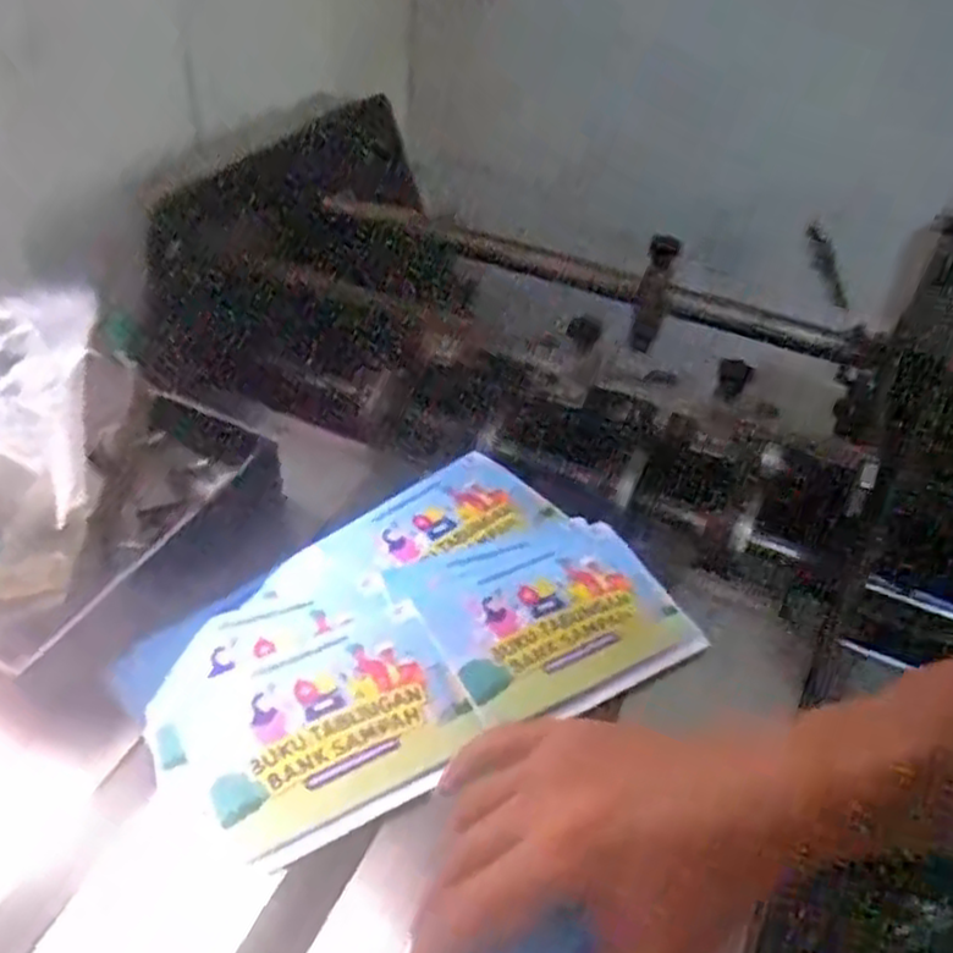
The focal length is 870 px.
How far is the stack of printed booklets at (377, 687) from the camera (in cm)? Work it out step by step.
Edge pixels: (155, 778), (622, 537)
Actual size ≈ 32.9 cm
Apparent size = sqrt((622 - 155)^2 + (778 - 537)^2) = 526 px
Depth = focal length * actual size / apparent size = 870 * 32.9 / 526 = 54.4 cm
